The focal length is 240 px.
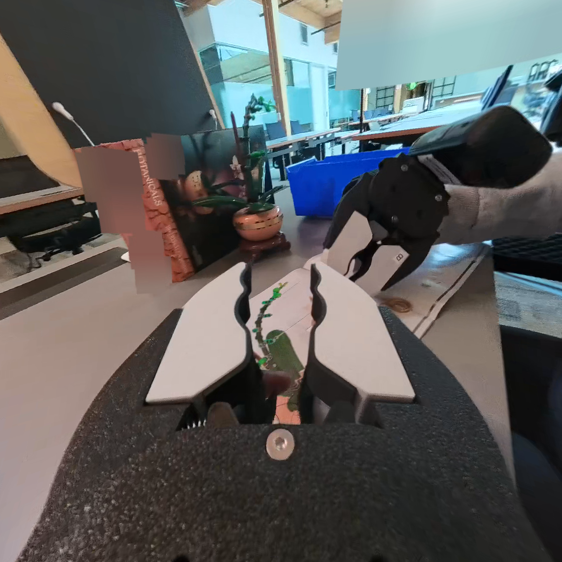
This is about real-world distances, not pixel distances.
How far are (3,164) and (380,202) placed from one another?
2.596 metres

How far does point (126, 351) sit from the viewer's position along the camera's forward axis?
24.9cm

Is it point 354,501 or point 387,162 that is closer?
point 354,501

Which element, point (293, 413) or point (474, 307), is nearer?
point (293, 413)

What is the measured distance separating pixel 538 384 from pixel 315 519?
396 mm

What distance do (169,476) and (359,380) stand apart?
0.049 metres

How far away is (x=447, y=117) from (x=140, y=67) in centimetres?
238.7

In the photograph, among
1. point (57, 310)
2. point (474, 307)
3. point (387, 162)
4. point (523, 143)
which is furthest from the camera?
point (57, 310)

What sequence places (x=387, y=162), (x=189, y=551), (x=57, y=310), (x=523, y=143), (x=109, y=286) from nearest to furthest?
(x=189, y=551)
(x=523, y=143)
(x=387, y=162)
(x=57, y=310)
(x=109, y=286)

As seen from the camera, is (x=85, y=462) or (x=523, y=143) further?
(x=523, y=143)

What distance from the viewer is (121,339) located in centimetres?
26.5

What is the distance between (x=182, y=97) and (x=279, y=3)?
6.083 meters

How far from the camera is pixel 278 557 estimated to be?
0.037 metres

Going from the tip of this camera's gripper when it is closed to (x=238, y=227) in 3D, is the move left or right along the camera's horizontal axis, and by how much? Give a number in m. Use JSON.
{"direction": "left", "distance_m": 0.065}

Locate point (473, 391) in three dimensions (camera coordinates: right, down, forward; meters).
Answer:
(0.135, 0.077, 0.165)

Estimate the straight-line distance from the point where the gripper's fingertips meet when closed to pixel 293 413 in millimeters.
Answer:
107

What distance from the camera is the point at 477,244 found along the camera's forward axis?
33.0 centimetres

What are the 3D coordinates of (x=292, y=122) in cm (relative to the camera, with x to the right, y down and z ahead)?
(22.2, -303.5, 452.3)

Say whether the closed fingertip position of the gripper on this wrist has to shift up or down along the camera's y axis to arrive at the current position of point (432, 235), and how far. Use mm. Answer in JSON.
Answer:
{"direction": "up", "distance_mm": 31}

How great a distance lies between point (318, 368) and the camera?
0.071 metres

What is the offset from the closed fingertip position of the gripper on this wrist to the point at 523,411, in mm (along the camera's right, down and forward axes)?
(285, 162, 133)

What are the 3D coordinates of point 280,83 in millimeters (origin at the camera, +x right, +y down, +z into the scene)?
(-2, -3346, 3996)

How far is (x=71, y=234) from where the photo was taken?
1.563 m

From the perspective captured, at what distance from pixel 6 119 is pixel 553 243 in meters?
0.773

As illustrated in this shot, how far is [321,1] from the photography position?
473.4 cm

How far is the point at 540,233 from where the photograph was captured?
266mm

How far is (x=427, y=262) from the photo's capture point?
0.310 m
